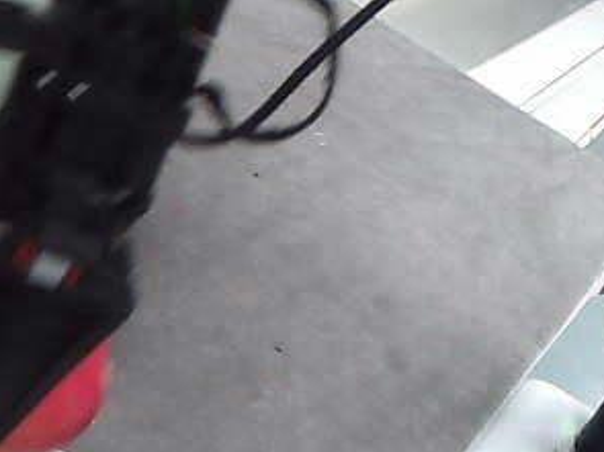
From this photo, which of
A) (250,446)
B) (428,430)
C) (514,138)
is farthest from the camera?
(514,138)

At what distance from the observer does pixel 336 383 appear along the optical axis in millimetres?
561

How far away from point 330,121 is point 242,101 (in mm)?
80

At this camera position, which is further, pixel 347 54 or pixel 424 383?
pixel 347 54

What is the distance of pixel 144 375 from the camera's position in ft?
1.69

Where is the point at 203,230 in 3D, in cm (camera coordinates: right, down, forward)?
(-6.7, 0.3, 63.9)

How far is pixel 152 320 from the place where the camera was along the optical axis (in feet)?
1.82

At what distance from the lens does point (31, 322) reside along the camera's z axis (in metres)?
0.30

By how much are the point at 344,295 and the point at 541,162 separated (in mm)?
354

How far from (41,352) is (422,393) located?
0.32 m

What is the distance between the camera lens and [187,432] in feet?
1.62

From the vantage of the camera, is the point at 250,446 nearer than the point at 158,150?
No

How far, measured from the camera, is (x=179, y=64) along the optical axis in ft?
1.05

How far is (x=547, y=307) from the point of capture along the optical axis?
2.311ft

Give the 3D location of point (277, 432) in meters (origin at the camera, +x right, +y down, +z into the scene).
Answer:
(-0.014, 0.116, 0.513)

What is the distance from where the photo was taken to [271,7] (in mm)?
967

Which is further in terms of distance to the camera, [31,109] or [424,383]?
[424,383]

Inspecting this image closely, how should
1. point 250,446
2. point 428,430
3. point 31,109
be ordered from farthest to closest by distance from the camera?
1. point 428,430
2. point 250,446
3. point 31,109

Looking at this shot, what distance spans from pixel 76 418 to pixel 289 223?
1.158ft

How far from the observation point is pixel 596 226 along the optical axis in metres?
0.84

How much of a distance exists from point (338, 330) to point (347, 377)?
4.3cm

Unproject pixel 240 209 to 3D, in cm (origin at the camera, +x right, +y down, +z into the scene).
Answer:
(-4.4, -1.1, 67.3)

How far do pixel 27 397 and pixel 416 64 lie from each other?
0.74 m
